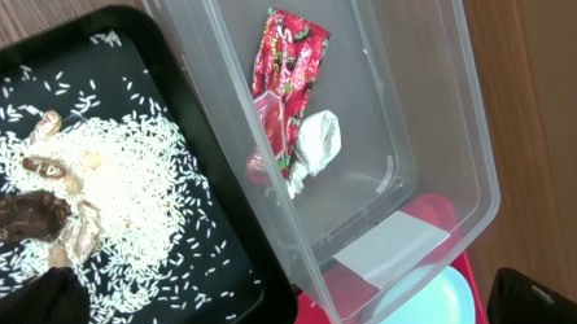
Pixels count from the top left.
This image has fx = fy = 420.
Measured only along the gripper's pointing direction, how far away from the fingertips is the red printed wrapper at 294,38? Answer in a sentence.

Measured along the approach axis, the fingertips are short of the red printed wrapper at 294,38 by 26.4 cm.

